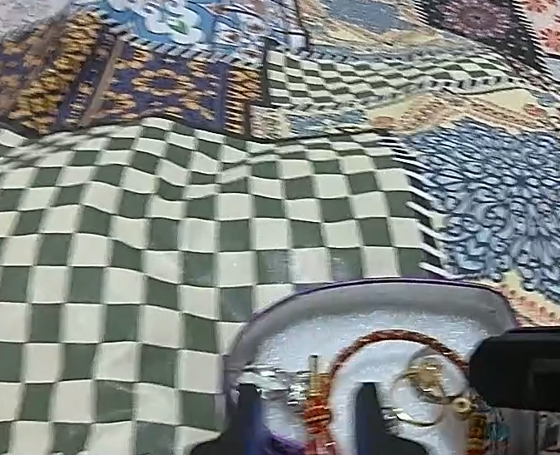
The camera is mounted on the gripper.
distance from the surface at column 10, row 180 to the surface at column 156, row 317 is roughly one hundred one millimetres
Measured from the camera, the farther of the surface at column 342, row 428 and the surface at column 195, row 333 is the surface at column 195, row 333.
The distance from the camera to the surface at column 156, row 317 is one hundred seventy-seven millimetres.
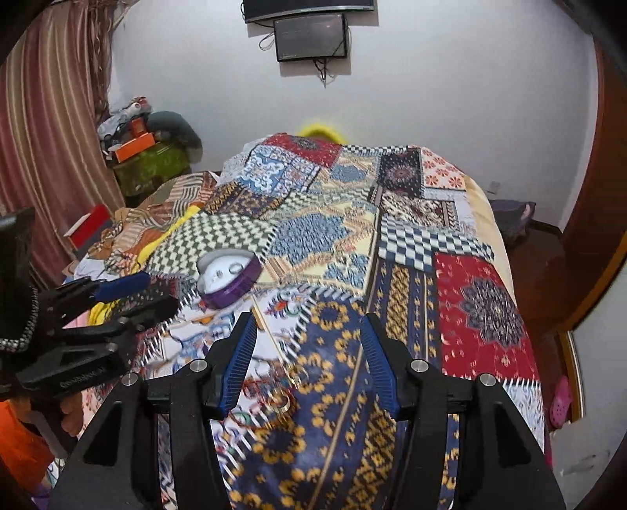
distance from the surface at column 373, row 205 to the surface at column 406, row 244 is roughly one hundred forty-eight millimetres
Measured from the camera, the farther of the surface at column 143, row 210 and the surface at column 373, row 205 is the surface at column 143, row 210.
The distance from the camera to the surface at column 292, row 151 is seven hundred nine millimetres.
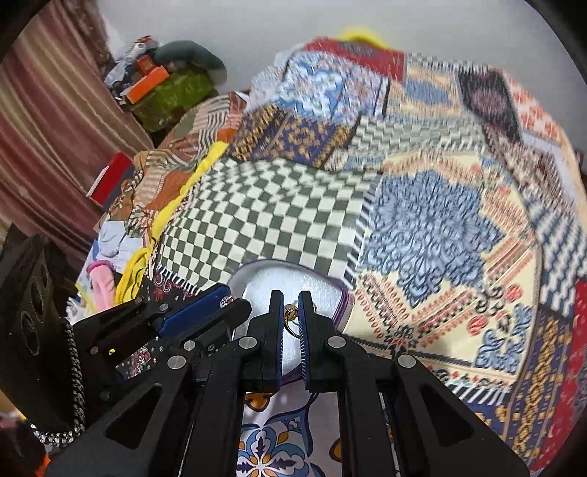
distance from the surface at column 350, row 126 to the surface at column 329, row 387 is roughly three hundred fifty millimetres
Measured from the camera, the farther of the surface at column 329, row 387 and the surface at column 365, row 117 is the surface at column 365, row 117.
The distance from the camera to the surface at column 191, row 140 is seven hundred eighty-one millimetres.
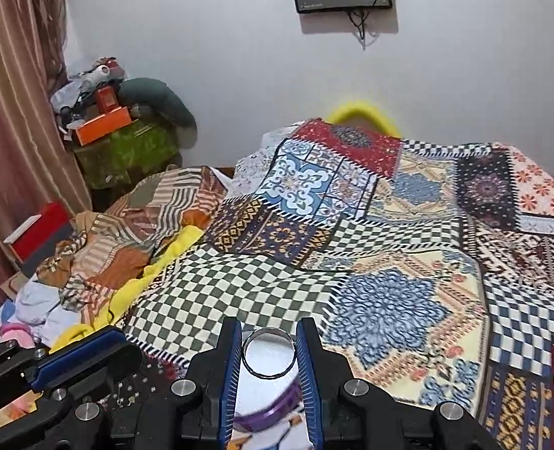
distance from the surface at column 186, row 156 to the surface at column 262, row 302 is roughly one thousand six hundred forty-seven millimetres
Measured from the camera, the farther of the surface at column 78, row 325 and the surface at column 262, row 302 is the surface at column 78, row 325.
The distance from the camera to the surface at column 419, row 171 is six hundred sixty-two millimetres.
